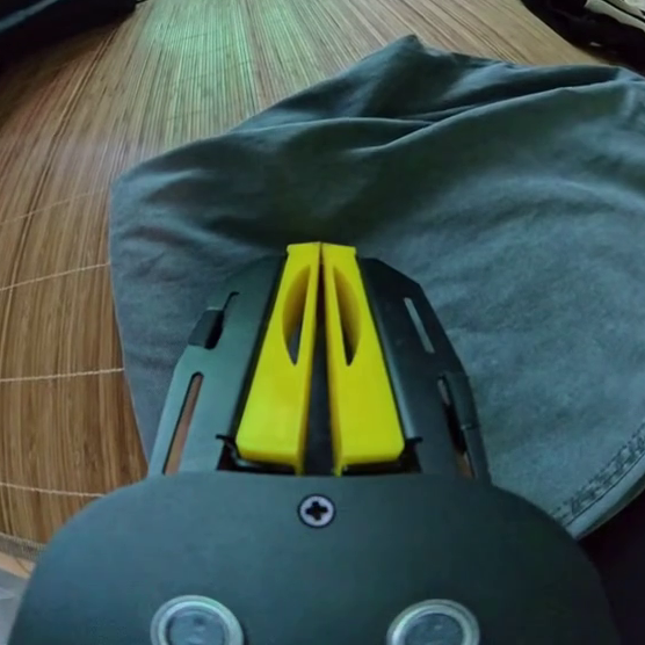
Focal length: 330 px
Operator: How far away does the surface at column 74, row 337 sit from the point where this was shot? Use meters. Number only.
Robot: 0.17
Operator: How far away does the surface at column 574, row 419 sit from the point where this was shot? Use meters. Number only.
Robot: 0.13
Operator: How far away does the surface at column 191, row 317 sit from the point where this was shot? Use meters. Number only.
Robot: 0.15
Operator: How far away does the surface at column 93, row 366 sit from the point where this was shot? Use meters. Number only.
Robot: 0.17
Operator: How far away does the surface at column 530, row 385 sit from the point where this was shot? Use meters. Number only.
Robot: 0.14
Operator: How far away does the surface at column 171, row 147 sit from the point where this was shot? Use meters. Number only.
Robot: 0.22
